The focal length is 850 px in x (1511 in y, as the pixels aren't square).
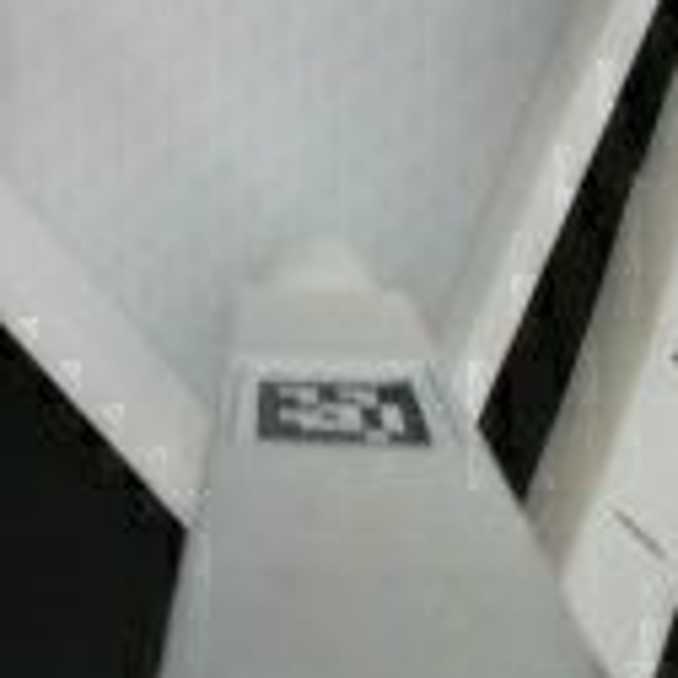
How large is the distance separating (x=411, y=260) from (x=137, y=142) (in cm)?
6.2

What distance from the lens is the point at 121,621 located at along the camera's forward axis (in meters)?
0.198

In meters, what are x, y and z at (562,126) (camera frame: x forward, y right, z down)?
(0.163, 0.042, -0.022)

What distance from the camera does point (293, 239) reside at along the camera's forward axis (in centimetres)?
18.8

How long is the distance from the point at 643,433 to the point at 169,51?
10.6cm

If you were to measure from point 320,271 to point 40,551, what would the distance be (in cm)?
7.6

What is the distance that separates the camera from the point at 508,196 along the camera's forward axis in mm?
178

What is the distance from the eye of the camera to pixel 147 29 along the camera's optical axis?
0.182 metres

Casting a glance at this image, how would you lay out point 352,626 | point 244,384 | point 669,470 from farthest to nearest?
point 669,470 > point 244,384 > point 352,626

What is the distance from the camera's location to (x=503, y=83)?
0.185 metres

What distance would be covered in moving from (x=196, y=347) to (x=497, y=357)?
0.068 metres

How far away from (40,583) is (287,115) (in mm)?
85

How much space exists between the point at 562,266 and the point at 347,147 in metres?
0.050

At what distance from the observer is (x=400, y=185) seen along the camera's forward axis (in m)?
0.187

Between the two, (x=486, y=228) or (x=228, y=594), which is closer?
(x=228, y=594)

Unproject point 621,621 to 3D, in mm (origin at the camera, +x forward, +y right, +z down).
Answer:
(170, 56, 31)

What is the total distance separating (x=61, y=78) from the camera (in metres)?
0.182

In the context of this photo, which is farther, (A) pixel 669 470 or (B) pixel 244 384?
(A) pixel 669 470

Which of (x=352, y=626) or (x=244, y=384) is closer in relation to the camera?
(x=352, y=626)

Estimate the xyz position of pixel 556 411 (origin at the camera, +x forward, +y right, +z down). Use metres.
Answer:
(0.194, 0.049, 0.009)

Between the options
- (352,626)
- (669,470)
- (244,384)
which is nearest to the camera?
(352,626)

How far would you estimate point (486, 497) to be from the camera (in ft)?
0.271

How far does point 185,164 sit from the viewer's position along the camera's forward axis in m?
0.185
